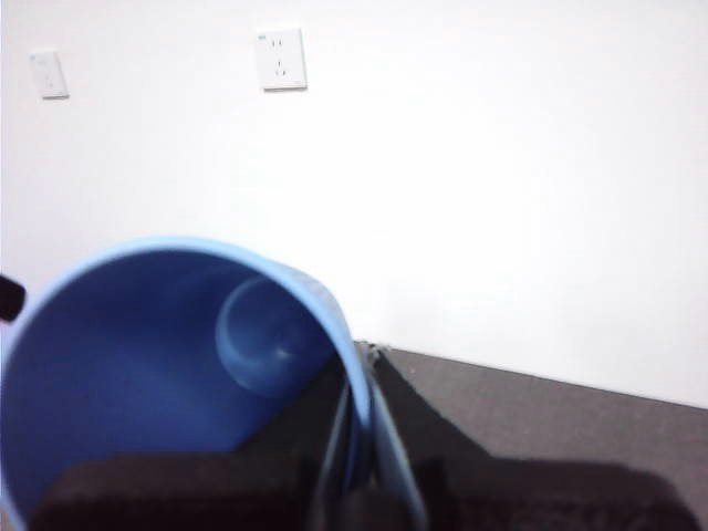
Question: 40 centimeters — is the spot at (x=413, y=333) closer than that to the camera? Write 1 for yes and 0 for no.
Answer: 0

Question: Compared with the deep-blue cup located at (x=134, y=366), is the spot at (x=492, y=47) farther from the camera? Write 1 for yes and 0 for no.
Answer: 1

Question: what is distance of the spot at (x=166, y=103) to the camera
Reply in plain English.
Answer: 86.5 centimeters or so.

